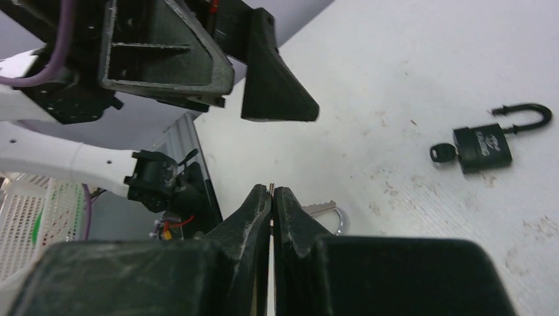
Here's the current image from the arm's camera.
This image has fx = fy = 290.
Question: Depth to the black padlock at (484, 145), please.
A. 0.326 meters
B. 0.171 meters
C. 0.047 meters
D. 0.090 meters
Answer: A.

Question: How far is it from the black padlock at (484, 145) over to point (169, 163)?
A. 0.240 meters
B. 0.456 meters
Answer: B.

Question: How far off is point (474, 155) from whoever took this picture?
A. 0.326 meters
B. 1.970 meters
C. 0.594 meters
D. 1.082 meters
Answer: A.

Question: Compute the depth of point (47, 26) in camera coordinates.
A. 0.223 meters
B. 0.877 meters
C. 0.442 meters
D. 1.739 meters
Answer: A.

